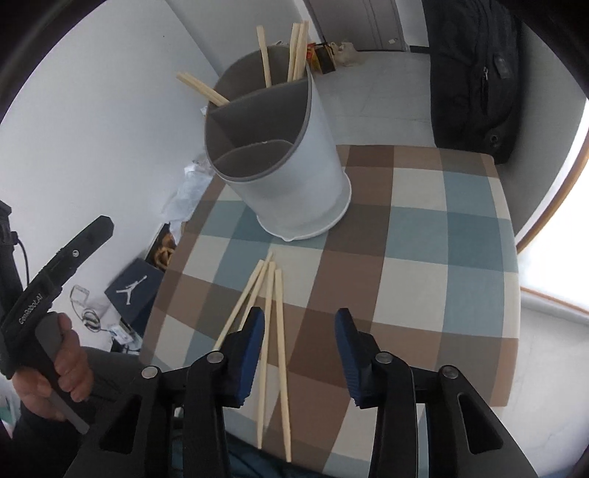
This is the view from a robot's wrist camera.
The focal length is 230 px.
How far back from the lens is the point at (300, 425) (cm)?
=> 14.8
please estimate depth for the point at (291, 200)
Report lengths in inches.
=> 6.8
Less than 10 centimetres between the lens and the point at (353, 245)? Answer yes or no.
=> no
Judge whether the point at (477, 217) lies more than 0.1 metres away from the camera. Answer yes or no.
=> yes
